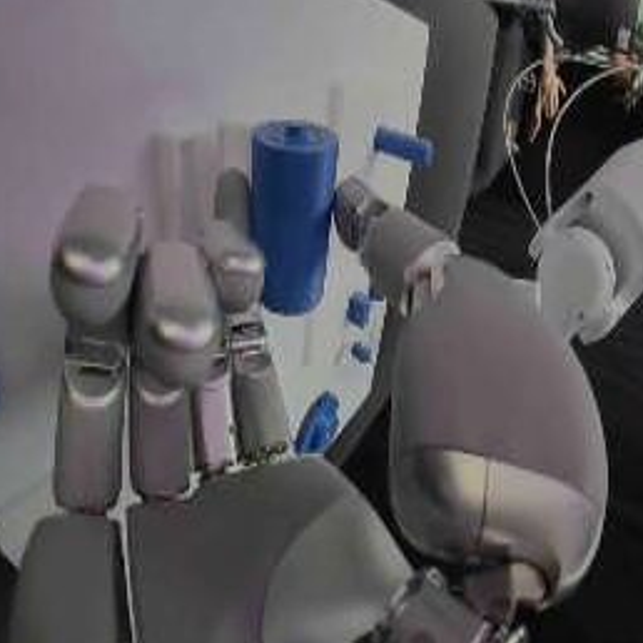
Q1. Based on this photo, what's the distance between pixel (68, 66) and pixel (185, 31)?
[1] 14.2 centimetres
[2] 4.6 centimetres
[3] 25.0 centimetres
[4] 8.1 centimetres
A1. [2]

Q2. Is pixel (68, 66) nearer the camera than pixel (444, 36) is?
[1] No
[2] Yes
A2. [2]

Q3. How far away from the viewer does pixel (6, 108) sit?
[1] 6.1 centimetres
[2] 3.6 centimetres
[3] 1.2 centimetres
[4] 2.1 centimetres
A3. [1]

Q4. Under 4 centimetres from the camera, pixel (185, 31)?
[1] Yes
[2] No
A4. [2]

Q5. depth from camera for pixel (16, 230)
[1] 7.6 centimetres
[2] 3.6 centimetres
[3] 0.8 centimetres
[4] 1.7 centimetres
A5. [1]

